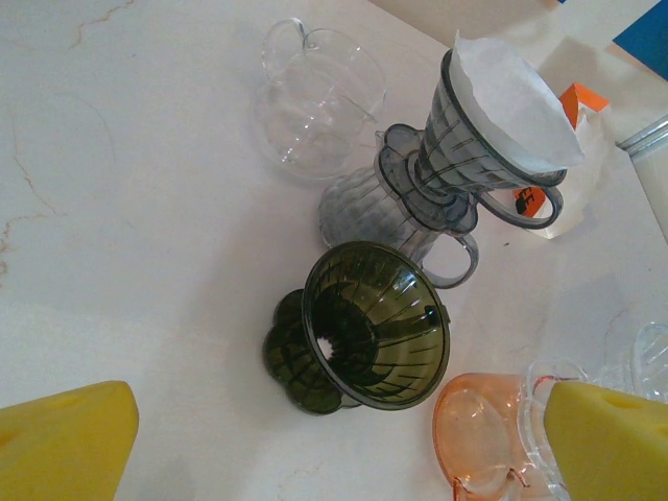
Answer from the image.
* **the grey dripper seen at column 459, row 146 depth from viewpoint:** 233 mm
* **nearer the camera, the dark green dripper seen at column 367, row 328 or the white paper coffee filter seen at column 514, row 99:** The white paper coffee filter
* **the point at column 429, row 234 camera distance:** 299 mm
